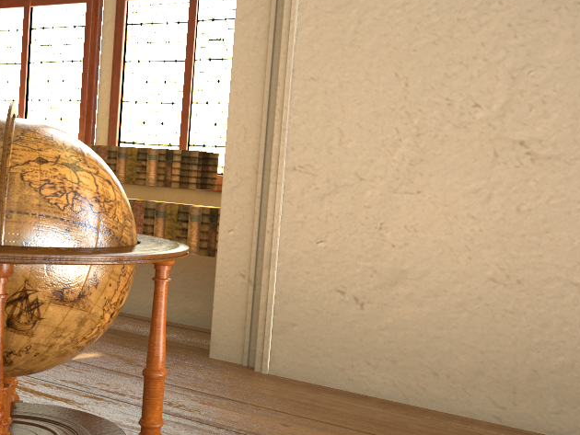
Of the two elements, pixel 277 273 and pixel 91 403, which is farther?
pixel 277 273

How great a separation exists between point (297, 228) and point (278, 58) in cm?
113

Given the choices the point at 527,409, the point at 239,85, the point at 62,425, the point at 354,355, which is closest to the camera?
the point at 62,425

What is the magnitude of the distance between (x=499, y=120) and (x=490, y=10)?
23.9 inches

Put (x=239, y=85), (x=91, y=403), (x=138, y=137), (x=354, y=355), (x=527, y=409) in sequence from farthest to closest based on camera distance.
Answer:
(x=138, y=137) → (x=239, y=85) → (x=354, y=355) → (x=527, y=409) → (x=91, y=403)

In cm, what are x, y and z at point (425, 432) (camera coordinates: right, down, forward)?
(71, 113, 428)

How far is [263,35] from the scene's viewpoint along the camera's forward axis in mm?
5429

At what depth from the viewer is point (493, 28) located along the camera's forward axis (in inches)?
182

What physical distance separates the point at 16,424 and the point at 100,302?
2.58 ft

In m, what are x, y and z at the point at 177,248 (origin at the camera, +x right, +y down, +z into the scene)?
(-0.39, 0.11, 2.77)

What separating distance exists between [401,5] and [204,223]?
2099 millimetres

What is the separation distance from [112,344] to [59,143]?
3347 mm

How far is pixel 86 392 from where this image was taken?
445cm

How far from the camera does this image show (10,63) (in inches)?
308

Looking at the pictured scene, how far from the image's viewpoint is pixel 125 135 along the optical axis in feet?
23.4

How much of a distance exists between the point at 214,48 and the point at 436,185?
8.83 ft

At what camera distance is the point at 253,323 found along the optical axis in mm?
5452

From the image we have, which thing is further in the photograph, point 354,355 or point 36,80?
point 36,80

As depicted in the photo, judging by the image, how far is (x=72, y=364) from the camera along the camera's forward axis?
504 centimetres

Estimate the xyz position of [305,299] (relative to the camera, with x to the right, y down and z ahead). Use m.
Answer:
(0.09, 0.52, 5.17)

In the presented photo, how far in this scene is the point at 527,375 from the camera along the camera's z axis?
4512 millimetres

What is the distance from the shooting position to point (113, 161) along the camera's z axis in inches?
251

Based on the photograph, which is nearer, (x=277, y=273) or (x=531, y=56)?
(x=531, y=56)
